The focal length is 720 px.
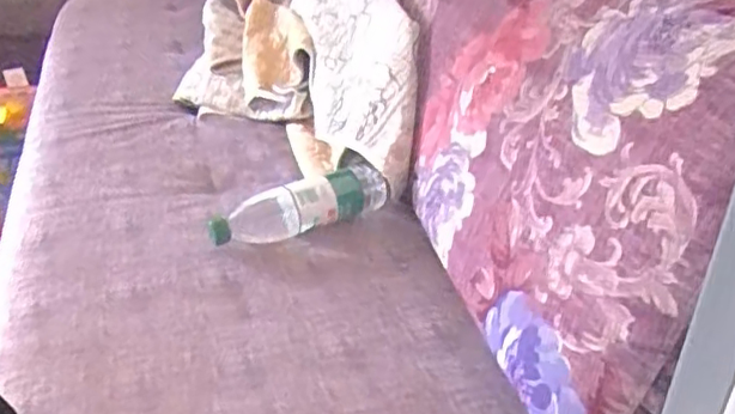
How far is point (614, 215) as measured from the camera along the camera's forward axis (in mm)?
536

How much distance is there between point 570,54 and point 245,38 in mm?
705

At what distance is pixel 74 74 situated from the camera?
131.3 cm

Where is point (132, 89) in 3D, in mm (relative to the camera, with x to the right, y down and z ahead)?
(-405, -203, 1231)

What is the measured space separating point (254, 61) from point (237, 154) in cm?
21.0

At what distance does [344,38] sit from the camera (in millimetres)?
1039

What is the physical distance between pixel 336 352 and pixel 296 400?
7.5 centimetres

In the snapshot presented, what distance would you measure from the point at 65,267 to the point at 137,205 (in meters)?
0.145

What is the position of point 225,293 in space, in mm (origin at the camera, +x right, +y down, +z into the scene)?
(-155, 95, 780)

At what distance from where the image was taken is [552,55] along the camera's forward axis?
2.238 feet

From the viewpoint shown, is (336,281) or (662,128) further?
(336,281)

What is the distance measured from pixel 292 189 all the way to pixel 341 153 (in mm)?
110

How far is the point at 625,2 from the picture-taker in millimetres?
624

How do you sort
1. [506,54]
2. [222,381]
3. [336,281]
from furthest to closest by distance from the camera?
1. [336,281]
2. [506,54]
3. [222,381]

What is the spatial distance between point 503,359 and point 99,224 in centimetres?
52.3

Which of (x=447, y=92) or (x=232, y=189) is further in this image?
(x=232, y=189)

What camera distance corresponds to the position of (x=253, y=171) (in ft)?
3.317

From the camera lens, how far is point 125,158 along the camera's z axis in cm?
103.1

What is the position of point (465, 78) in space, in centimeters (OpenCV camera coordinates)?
(11.0, -14.5, 80.8)

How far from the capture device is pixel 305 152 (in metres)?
1.072

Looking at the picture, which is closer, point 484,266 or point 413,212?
point 484,266

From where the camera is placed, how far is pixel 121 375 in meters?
0.667

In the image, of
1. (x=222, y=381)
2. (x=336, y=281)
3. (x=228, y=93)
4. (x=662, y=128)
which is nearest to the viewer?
(x=662, y=128)
